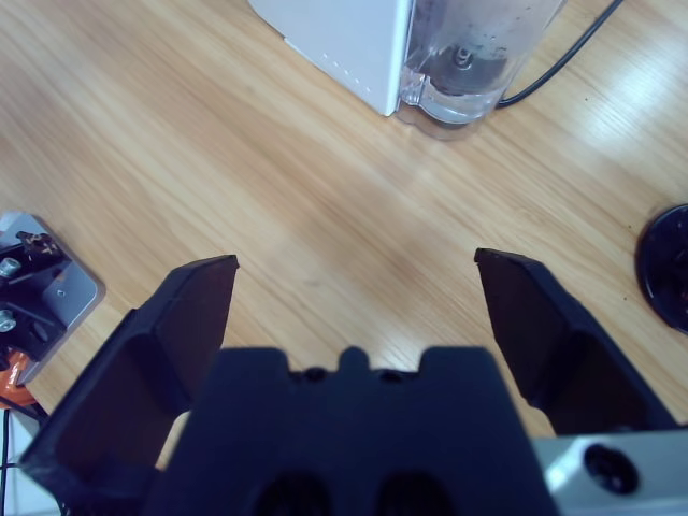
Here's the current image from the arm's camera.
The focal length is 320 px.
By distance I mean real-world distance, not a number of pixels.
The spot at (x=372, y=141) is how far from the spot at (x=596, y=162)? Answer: 0.192 metres
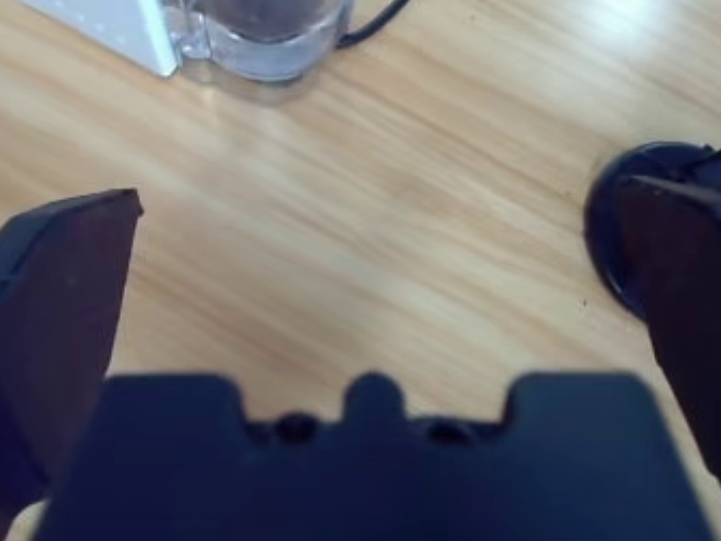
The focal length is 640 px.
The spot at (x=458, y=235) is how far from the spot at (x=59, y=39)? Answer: 0.232 metres
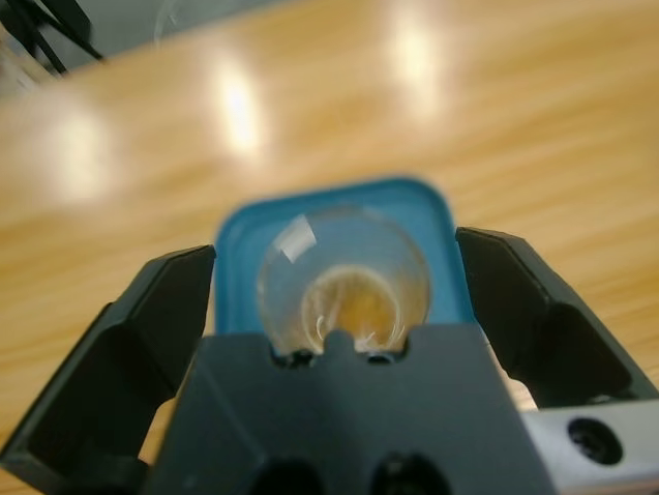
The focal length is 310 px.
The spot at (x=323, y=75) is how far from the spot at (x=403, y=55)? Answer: 0.072 metres
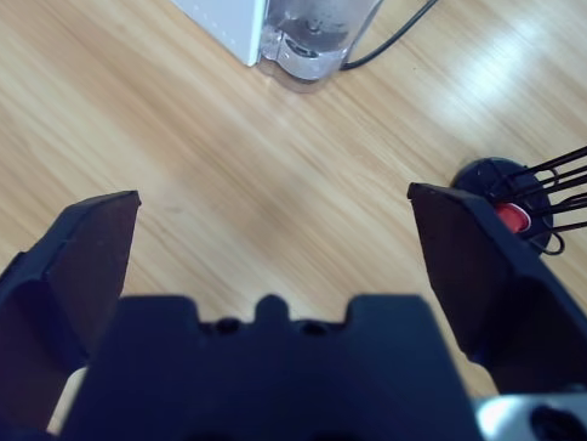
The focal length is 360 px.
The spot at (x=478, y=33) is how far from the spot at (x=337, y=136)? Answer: 0.217 metres
